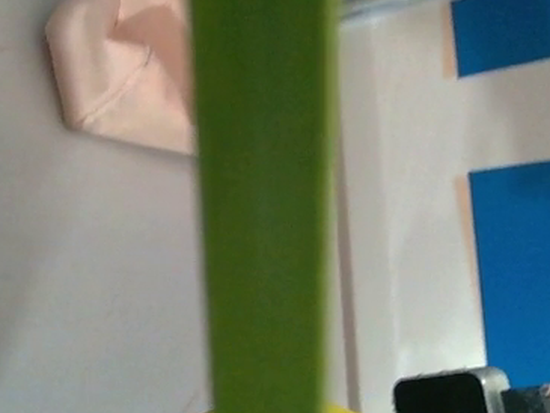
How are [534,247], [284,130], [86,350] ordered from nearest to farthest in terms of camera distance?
1. [284,130]
2. [86,350]
3. [534,247]

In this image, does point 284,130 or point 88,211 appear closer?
point 284,130

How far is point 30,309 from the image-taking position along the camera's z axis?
0.292 m

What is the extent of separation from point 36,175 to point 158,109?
0.238 ft

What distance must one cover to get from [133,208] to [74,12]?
0.120 meters

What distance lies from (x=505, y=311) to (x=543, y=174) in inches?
5.95

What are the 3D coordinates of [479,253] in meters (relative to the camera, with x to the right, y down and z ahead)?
(0.225, 0.052, 0.652)

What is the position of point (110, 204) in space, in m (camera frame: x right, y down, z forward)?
(-0.097, -0.001, 0.350)

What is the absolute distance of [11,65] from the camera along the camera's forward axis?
301mm

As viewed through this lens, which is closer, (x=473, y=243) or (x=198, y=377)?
(x=198, y=377)

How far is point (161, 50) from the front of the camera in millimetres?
325

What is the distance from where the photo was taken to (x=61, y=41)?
1.014 feet

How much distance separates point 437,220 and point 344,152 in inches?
5.71

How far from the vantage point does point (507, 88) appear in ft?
2.159

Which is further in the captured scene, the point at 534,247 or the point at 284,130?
the point at 534,247

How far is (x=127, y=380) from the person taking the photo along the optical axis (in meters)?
0.343

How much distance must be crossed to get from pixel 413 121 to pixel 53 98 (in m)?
0.480

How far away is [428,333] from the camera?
669 mm

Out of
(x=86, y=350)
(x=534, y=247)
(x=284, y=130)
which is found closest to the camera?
(x=284, y=130)

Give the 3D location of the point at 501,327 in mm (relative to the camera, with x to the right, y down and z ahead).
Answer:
(241, 130, 633)

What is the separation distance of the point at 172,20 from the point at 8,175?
12.6 cm

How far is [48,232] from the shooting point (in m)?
0.308

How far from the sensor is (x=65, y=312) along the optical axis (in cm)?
31.0
